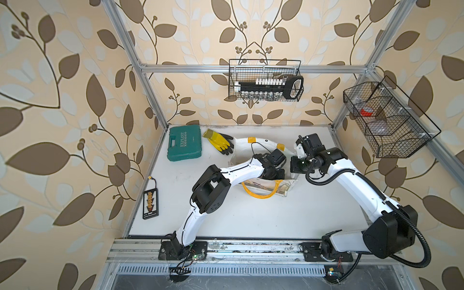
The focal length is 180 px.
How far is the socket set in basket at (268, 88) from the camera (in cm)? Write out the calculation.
Opposite edges: (268, 78), (268, 99)
Actual span ≈ 10.4 cm
Span in pixels = 99 - 78 = 21 px
Depth = focal length * actual span / span in pixels = 180 * 10.4 / 21 = 89.1 cm
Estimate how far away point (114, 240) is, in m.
0.783
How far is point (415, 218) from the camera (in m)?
0.413
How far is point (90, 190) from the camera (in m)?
0.658
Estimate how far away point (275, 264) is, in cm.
72.1
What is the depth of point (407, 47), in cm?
73.1
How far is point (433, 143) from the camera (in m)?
0.598
